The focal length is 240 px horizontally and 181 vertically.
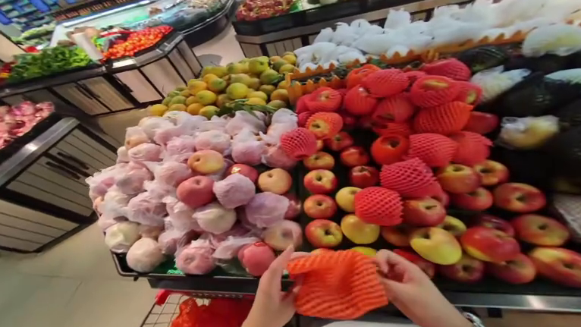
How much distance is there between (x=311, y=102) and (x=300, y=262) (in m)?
0.49

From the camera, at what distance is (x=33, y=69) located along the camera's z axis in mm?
2760

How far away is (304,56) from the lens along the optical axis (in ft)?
3.32

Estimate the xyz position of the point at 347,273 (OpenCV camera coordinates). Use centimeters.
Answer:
(6.8, 17.9, 31.2)

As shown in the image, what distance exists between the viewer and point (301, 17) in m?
2.13

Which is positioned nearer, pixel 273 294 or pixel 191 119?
pixel 273 294

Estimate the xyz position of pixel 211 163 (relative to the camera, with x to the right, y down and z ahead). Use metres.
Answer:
(-0.193, 0.000, 0.567)

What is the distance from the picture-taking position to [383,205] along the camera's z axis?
416 millimetres

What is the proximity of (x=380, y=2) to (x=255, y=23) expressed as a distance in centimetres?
107.1

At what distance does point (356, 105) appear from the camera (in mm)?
594

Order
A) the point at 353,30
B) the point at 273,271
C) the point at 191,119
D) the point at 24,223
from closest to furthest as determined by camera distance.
1. the point at 273,271
2. the point at 191,119
3. the point at 353,30
4. the point at 24,223

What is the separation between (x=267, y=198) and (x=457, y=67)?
1.907 ft

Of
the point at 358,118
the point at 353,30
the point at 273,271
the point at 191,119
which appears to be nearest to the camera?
the point at 273,271

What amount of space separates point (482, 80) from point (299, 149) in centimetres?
43.1

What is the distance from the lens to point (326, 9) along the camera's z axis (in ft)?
6.76

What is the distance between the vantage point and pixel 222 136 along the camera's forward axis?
635 millimetres

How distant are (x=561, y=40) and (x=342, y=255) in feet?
2.36

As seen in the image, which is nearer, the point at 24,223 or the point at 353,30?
the point at 353,30

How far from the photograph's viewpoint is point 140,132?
0.74 m

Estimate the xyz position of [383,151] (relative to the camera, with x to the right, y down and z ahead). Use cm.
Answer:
(19.5, -3.7, 52.5)

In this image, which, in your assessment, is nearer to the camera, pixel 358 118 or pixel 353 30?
pixel 358 118

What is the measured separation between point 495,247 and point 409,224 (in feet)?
0.38

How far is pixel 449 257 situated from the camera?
1.339 ft
